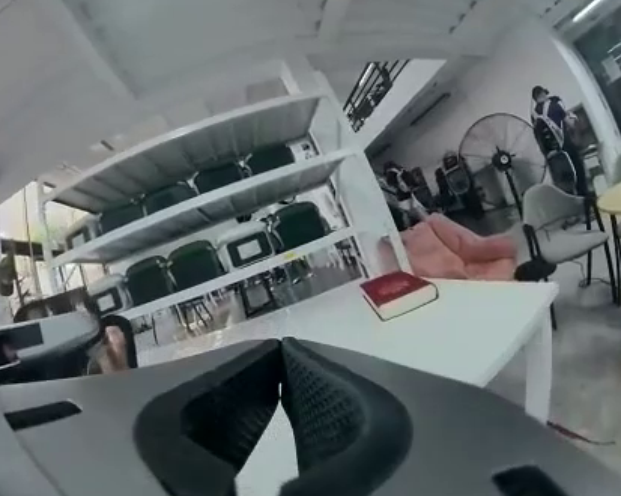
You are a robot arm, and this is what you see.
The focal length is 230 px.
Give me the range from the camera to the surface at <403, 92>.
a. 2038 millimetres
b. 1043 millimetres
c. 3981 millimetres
c. 3981 millimetres
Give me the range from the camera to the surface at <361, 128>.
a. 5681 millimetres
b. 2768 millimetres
a. 5681 millimetres
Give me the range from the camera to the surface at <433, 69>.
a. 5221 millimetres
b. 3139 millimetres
b. 3139 millimetres
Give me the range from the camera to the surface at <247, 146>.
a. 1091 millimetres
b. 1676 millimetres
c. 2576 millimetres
b. 1676 millimetres
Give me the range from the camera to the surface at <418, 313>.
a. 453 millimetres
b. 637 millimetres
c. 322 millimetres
b. 637 millimetres
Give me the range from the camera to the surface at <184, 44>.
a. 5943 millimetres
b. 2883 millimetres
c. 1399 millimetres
c. 1399 millimetres
